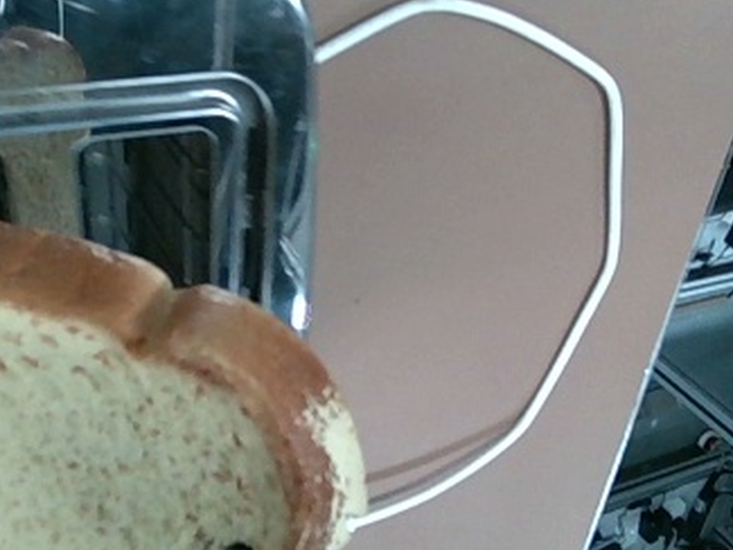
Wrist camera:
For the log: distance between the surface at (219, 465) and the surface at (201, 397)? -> 1.3 centimetres
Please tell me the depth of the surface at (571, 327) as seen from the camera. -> 63.8 centimetres
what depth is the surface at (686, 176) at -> 61.0 centimetres
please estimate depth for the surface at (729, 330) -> 212.9 centimetres
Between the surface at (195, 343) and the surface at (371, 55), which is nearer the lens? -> the surface at (195, 343)
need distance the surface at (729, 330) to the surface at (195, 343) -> 218.5 centimetres
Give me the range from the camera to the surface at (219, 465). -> 14.7 centimetres
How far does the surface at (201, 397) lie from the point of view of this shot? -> 14.4 centimetres
